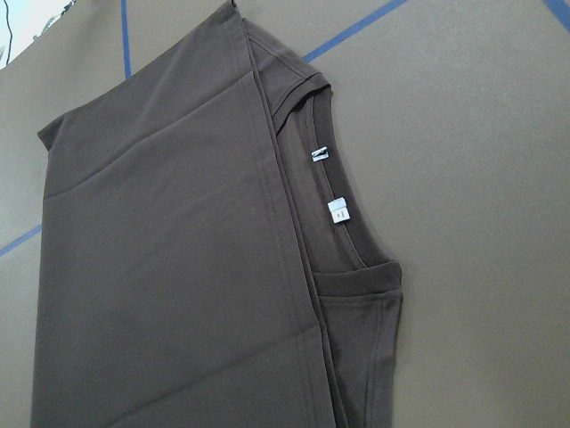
What's the depth to the spot at pixel (x=57, y=137)? Tell me briefly.
Answer:
56.0 cm.
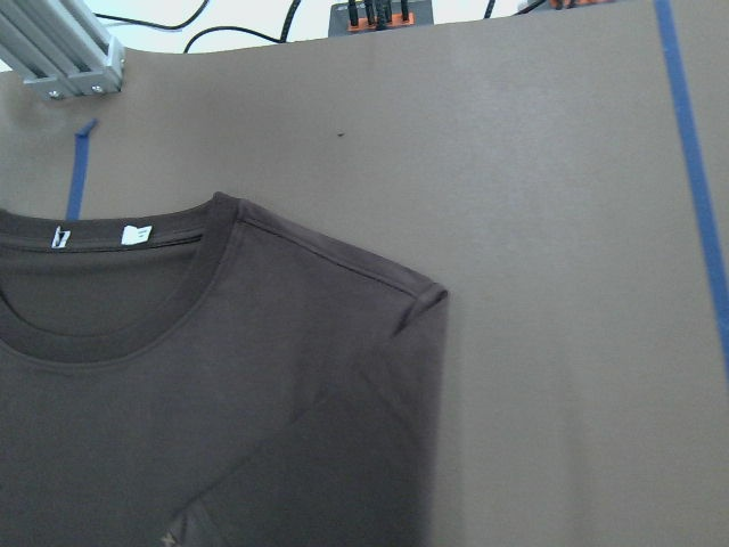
What's the depth to the spot at pixel (x=309, y=226)? Tell me briefly.
Answer:
33.9 cm.
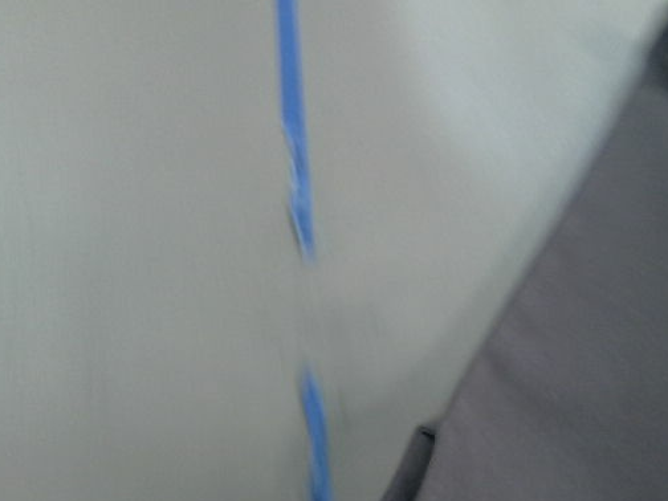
What's the depth to the spot at pixel (x=524, y=27)? Tell me briefly.
Answer:
29.1 cm.
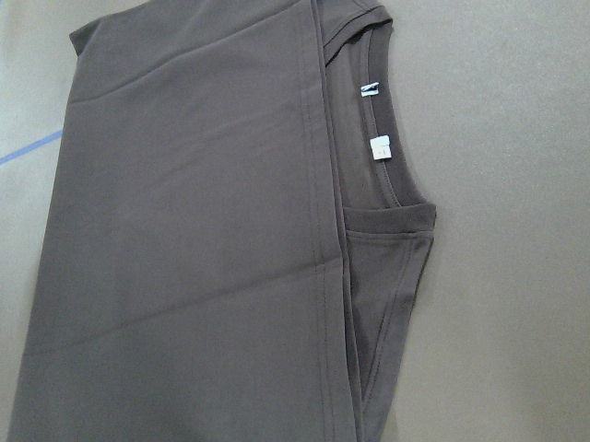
What's the depth to the spot at pixel (x=242, y=371)? Tell me briefly.
Answer:
29.5 cm.
